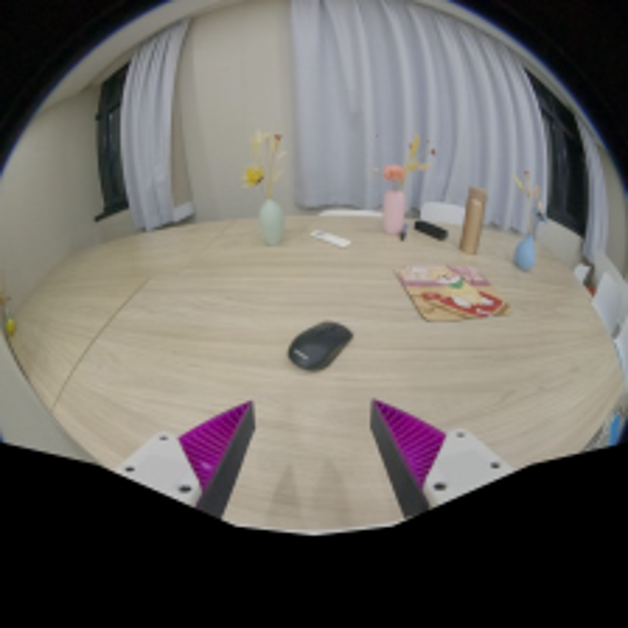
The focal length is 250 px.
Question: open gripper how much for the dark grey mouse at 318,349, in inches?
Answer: 2.3

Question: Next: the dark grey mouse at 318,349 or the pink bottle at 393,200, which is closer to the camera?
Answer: dark grey mouse

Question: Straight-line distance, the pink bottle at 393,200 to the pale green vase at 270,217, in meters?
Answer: 0.371

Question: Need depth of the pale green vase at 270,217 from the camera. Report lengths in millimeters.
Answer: 624

